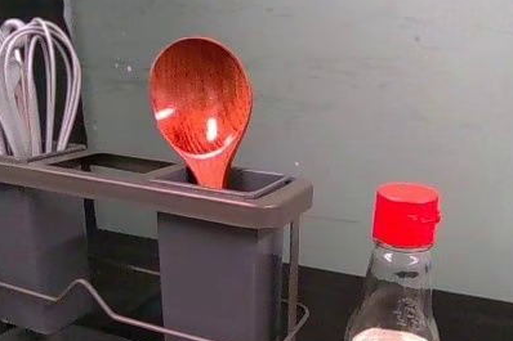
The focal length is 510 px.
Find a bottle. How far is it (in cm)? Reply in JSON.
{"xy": [391, 337], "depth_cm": 24.2}
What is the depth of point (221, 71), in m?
0.29
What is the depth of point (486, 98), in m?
0.74
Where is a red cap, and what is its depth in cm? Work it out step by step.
Location: (409, 209)
Endpoints: (374, 211), (440, 219)
Span in pixels = sqrt((440 - 374)^2 + (219 - 211)^2) = 66 px
Real span ≈ 3.0 cm
Distance from the camera = focal length * real span / span in pixels = 510 * 3.0 / 66 = 23.2 cm
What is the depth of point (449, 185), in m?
0.79
